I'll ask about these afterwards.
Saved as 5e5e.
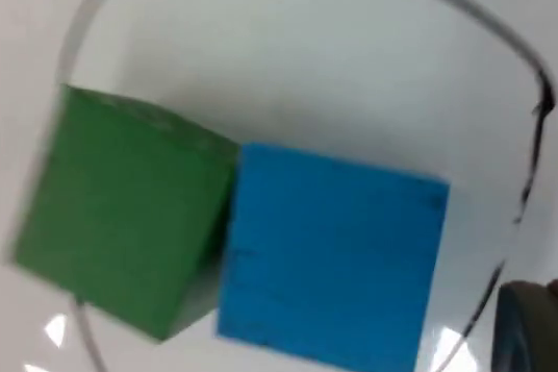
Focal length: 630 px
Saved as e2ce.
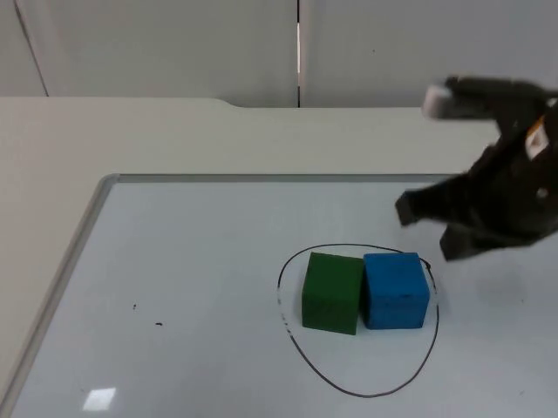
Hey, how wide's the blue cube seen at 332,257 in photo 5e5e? About 4.9 centimeters across.
